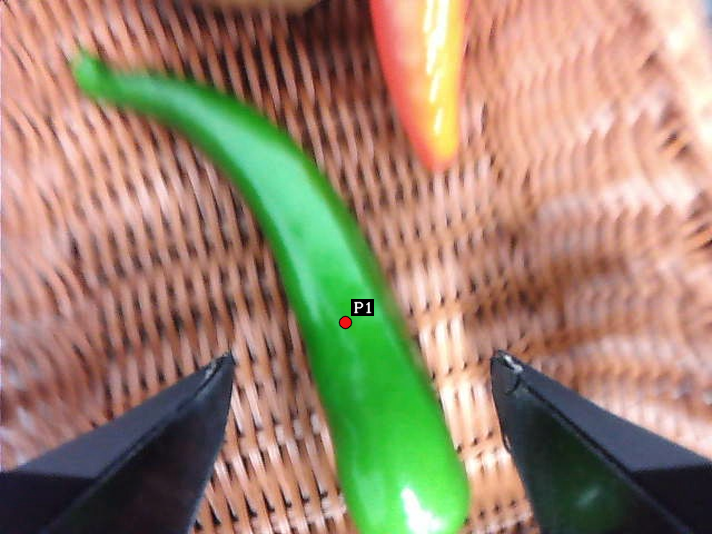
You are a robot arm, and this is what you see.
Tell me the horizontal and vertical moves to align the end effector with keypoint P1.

0.005 meters left; 0.013 meters up

